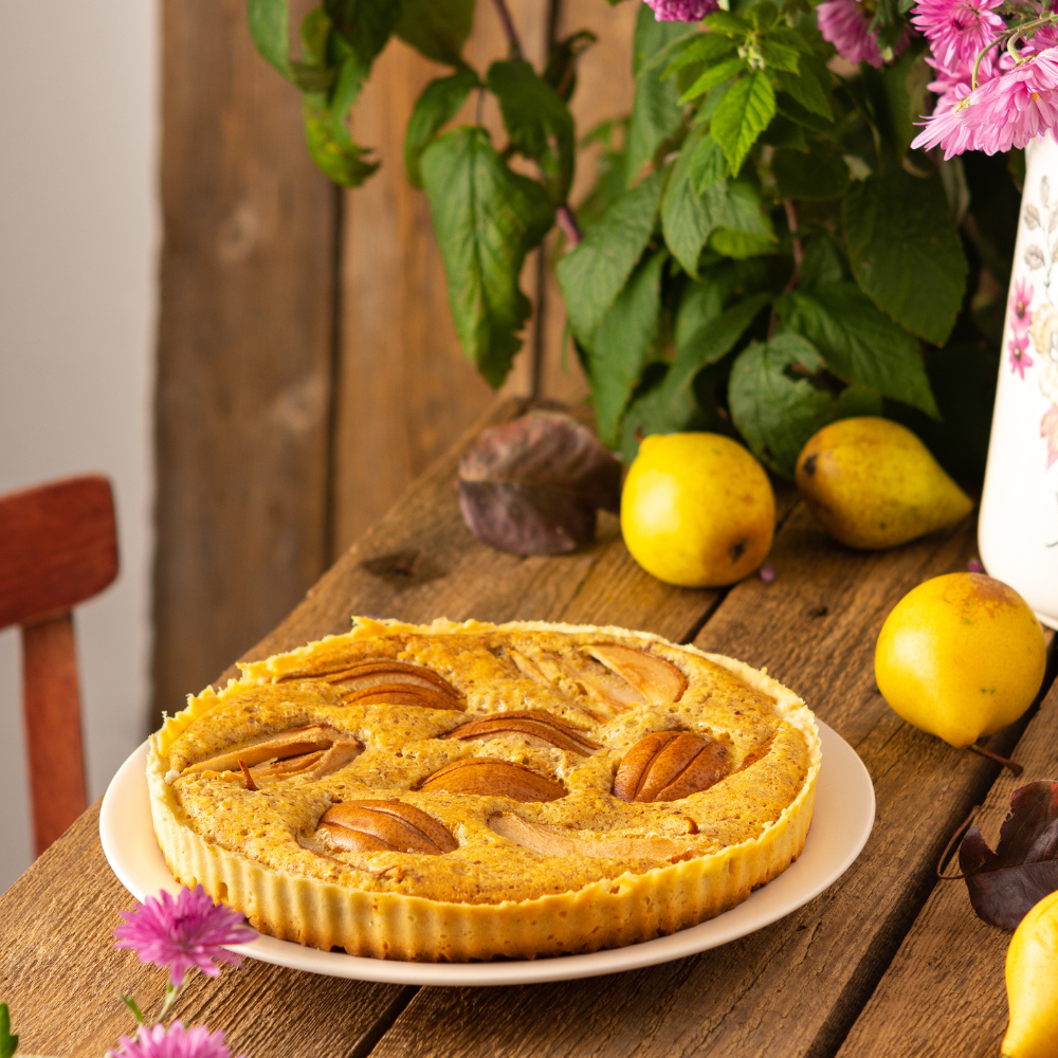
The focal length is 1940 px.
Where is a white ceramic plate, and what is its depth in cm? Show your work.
Location: (755, 912)
Endpoints: (137, 896), (845, 870)
Span in the image = sqrt((845 - 137)**2 + (896 - 870)**2) = 708 px
Physical span ~ 25.6 cm
Distance from the camera = focal length * physical span / span in the image = 1940 * 25.6 / 708 = 70.1 cm
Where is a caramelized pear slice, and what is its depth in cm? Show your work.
Location: (584, 845)
Endpoints: (489, 824), (694, 854)
Span in the image = sqrt((694 - 489)**2 + (854 - 824)**2) = 207 px
Physical span ~ 7.4 cm
Distance from the camera = focal length * physical span / span in the image = 1940 * 7.4 / 207 = 69.4 cm
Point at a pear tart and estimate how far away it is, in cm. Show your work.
Location: (486, 787)
Endpoints: (152, 798), (814, 782)
Span in the image = sqrt((814 - 152)**2 + (798 - 782)**2) = 662 px
Physical span ~ 24.6 cm
Distance from the camera = focal length * physical span / span in the image = 1940 * 24.6 / 662 = 72.1 cm
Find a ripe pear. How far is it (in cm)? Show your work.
Location: (877, 484)
Endpoints: (799, 456), (968, 513)
Span in the image = sqrt((968 - 799)**2 + (513 - 456)**2) = 178 px
Physical span ~ 9.1 cm
Distance from the camera = focal length * physical span / span in the image = 1940 * 9.1 / 178 = 99.2 cm
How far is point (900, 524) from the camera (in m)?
1.000
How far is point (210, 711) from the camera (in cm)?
76.4
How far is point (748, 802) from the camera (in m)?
0.711
